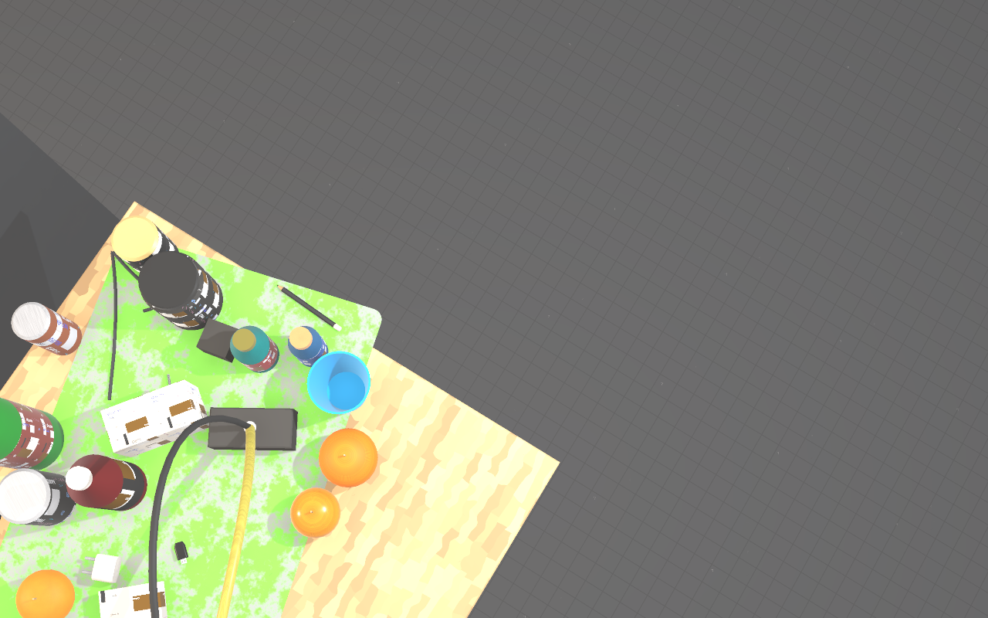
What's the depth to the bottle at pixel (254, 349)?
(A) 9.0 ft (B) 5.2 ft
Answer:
B
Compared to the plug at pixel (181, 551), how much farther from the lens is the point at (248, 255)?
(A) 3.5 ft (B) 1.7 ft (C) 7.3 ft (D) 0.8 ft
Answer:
A
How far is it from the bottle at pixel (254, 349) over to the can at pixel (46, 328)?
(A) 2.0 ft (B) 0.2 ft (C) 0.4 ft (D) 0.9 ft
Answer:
D
